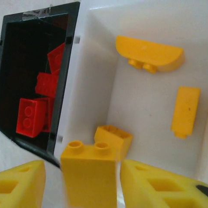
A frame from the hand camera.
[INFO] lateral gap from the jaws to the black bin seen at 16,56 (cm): 9.0 left
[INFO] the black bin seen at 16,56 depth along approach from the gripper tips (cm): 17.4
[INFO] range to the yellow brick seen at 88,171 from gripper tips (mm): 4
